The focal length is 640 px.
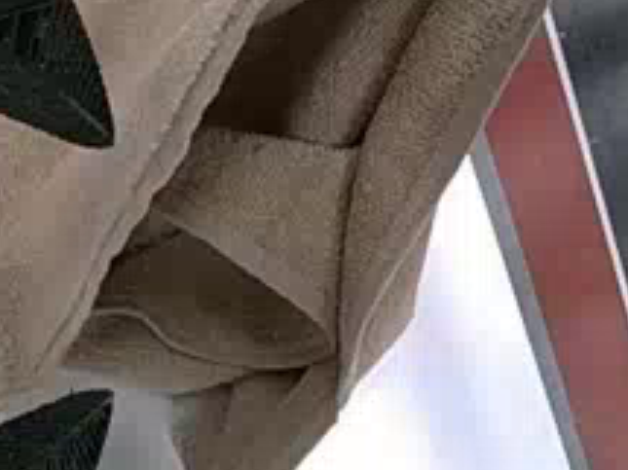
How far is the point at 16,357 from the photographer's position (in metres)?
0.24

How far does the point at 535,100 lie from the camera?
102.52 inches

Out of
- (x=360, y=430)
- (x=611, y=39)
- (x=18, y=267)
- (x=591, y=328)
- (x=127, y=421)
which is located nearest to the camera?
(x=18, y=267)

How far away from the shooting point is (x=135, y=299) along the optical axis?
287 mm

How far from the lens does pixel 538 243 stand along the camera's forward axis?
94.85 inches

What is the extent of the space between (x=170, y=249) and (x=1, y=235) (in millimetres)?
70

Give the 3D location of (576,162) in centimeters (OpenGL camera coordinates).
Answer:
(118.8, 32.9, -281.3)

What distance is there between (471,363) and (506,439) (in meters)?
0.08

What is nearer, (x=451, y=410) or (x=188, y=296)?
(x=188, y=296)

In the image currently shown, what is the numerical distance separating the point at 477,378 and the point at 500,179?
188.4 cm

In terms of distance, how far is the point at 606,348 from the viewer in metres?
2.73

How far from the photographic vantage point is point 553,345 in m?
2.37

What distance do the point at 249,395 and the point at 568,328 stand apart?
2.43 m

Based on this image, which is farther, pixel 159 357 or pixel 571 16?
pixel 571 16

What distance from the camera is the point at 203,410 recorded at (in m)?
0.32

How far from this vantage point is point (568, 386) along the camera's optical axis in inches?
94.80

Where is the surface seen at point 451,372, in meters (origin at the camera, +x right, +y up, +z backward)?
(0.105, -0.105, -0.475)

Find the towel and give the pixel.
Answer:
(48,214)
